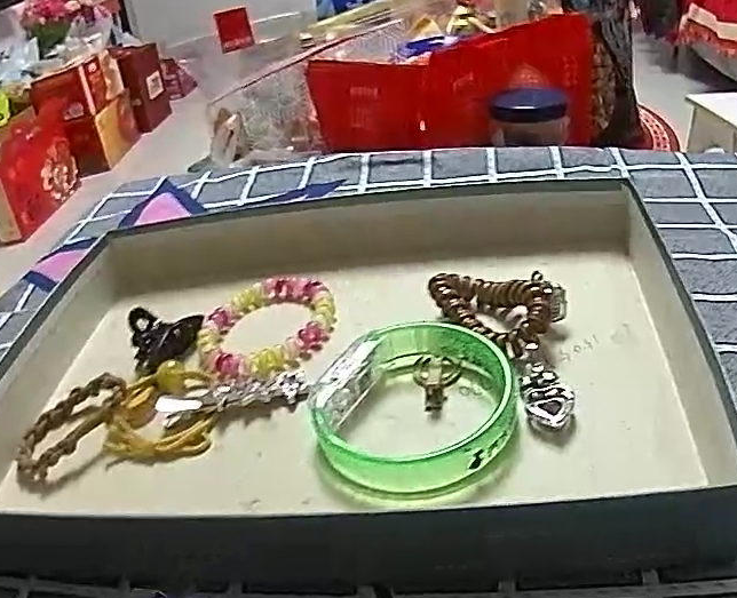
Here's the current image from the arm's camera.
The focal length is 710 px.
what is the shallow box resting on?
a grey cloth with white grid lines
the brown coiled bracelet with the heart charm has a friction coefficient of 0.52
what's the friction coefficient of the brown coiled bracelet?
its friction coefficient is 0.52.
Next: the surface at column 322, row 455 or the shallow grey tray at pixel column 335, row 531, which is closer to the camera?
The shallow grey tray at pixel column 335, row 531 is the nearer one.
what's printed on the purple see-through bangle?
it's green, not purple, with a black design
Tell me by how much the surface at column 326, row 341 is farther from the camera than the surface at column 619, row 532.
Close to 5.2 inches.
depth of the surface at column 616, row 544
Its depth is about 7.0 inches.
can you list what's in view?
bracelets, a bangle, a black clip-like item, a silver trinket, a shallow box, a checked cloth, red bags and boxes
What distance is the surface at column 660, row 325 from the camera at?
Roughly 10.8 inches from the viewpoint.
